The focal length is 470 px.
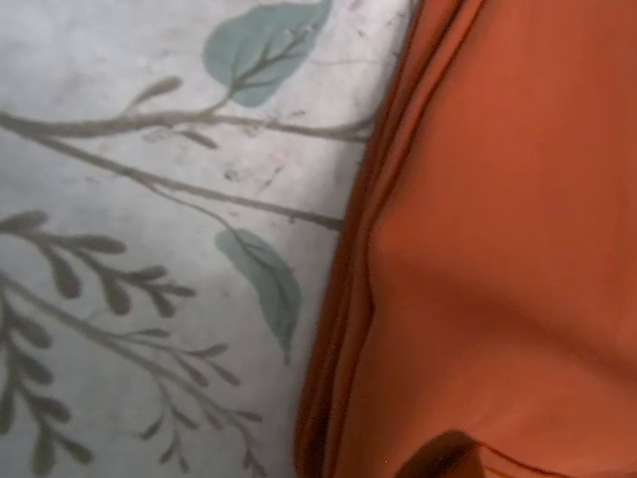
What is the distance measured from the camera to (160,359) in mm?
90

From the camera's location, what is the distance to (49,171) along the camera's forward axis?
0.086 m

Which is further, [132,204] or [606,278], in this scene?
[606,278]

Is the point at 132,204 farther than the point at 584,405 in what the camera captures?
No

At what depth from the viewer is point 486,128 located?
11.0 cm

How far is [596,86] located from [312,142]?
0.082m

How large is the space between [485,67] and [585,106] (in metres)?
0.033

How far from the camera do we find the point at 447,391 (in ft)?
0.324

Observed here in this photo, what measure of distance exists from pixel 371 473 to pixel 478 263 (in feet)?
0.165

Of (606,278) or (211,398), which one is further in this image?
(606,278)

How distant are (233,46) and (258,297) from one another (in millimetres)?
45

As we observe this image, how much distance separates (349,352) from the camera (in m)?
0.097

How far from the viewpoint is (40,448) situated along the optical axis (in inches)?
3.25

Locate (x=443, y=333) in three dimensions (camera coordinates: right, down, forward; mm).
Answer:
(28, 20, 101)

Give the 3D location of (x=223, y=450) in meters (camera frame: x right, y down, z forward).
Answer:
(-0.017, 0.038, 0.092)

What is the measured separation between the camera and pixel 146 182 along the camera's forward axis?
91mm

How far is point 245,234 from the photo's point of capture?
0.315 ft

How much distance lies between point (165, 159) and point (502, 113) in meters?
0.075

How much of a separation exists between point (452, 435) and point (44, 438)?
0.248ft

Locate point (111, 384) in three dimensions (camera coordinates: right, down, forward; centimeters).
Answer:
(-3.4, 2.4, 8.7)

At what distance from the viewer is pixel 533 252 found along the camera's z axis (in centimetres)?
11.0
